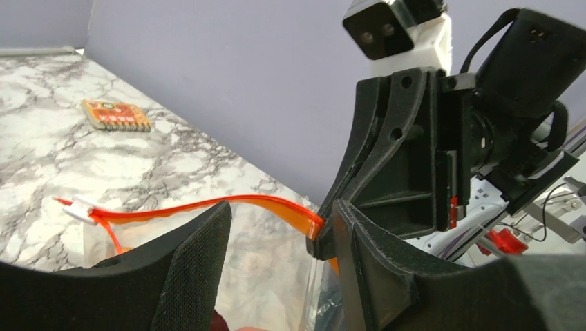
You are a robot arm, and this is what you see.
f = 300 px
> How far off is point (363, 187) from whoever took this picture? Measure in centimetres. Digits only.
16.6
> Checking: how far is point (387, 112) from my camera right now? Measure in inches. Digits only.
7.2
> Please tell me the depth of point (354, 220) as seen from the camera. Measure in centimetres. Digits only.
11.2
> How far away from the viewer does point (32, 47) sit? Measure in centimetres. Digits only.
61.6
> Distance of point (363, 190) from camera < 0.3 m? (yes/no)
yes
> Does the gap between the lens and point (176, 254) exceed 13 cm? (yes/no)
no
